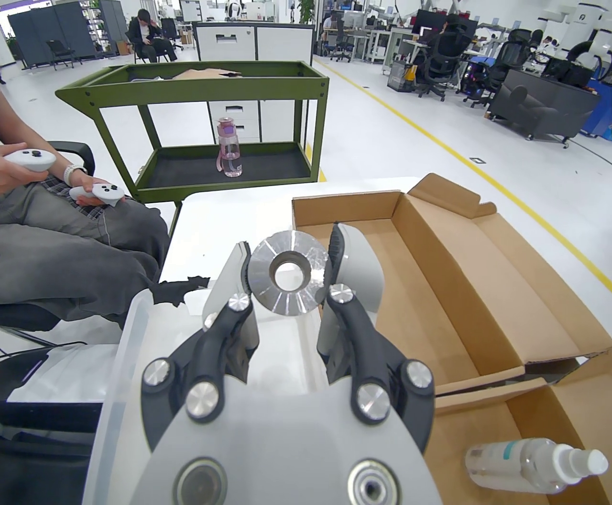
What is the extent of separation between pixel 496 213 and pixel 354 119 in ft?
8.218

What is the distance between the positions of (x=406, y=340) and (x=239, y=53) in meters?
1.870

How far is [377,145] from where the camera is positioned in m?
2.122

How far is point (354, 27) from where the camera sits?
15.169 ft

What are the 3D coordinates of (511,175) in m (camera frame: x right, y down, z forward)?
(1.793, -0.567, 1.805)

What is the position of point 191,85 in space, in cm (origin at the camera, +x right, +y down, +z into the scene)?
(-28.6, -41.8, 58.7)

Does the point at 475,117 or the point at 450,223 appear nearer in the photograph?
the point at 450,223

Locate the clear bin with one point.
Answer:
(127, 332)

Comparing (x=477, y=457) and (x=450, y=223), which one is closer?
(x=477, y=457)

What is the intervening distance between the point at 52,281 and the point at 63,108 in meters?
3.849

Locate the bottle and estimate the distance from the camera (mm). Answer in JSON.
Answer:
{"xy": [520, 466], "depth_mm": 148}

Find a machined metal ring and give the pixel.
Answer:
(287,302)

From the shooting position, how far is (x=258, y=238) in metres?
0.444

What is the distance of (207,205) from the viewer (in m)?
0.512

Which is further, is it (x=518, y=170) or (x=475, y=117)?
(x=475, y=117)

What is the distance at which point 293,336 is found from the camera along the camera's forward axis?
31.6 cm

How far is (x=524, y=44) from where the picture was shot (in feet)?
7.577

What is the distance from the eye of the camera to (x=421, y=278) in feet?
1.226

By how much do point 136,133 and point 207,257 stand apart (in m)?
2.642

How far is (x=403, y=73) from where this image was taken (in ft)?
11.342
